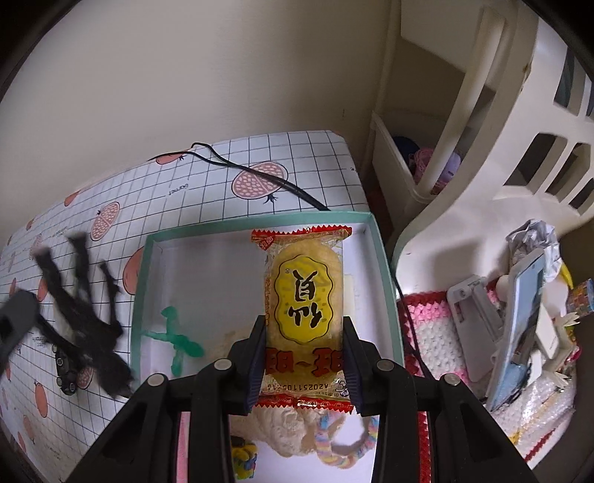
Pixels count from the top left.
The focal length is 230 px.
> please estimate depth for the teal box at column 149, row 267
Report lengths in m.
around 0.20 m
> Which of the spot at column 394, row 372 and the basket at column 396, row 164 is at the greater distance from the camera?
the basket at column 396, row 164
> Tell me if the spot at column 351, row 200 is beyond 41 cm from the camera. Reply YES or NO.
NO
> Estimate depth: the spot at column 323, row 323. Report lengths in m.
around 0.10 m
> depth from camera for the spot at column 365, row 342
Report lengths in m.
around 0.10 m
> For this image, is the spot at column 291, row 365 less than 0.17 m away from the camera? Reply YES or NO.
YES
